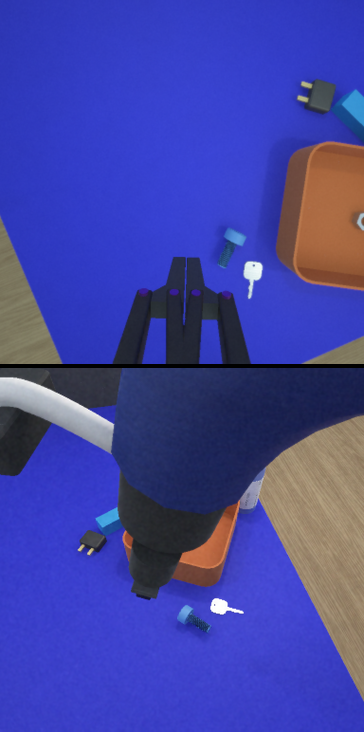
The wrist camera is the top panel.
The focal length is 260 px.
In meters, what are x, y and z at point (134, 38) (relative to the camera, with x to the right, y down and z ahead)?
(-0.071, -0.218, 0.405)

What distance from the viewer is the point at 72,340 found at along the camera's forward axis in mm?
406

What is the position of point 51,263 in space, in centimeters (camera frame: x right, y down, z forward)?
(-19.5, 12.2, 40.6)

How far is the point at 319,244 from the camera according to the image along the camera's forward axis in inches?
15.91

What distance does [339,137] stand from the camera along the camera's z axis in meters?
0.407

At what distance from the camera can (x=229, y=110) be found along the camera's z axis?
0.406 m

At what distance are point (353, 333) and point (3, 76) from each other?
66.6 centimetres

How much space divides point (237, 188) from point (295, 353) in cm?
27.4

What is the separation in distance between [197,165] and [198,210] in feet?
0.225

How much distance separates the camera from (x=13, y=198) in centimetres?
40.5

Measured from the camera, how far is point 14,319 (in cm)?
121.8

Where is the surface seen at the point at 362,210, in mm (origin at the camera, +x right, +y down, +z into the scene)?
(284, 44, 404)

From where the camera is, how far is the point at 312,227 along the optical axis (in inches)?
15.91

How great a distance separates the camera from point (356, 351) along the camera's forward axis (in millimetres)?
1226

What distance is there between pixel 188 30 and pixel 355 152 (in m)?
0.310

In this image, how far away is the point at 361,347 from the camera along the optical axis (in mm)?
1226
